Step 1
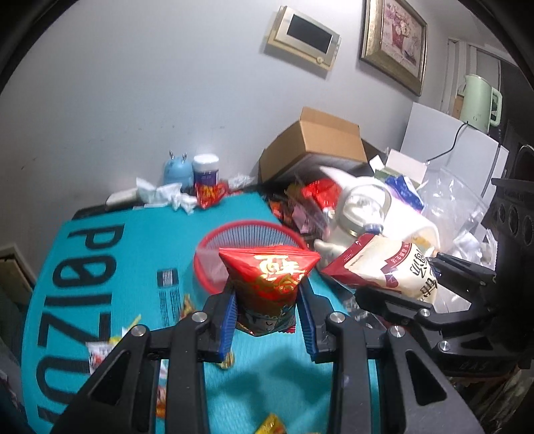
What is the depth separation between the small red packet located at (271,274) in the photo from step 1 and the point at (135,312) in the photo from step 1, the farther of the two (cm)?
around 16 cm
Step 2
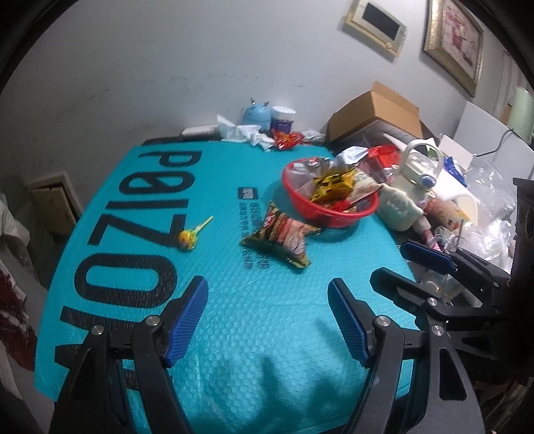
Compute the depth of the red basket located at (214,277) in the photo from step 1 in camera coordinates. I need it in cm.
around 27 cm
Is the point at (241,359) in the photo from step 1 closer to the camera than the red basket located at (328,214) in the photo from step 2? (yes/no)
yes
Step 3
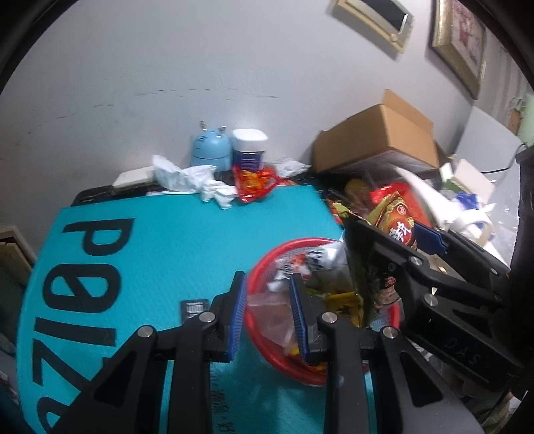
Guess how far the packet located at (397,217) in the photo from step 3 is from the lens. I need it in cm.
around 12 cm
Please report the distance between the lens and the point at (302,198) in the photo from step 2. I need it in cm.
around 30 cm
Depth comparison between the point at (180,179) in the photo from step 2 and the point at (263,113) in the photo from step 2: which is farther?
the point at (263,113) in the photo from step 2
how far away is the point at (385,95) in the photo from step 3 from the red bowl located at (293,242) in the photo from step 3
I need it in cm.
around 31 cm
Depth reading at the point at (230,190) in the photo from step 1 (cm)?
around 57 cm
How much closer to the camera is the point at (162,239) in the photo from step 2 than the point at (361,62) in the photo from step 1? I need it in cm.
24 cm
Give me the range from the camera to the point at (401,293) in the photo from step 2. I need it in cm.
around 10 cm
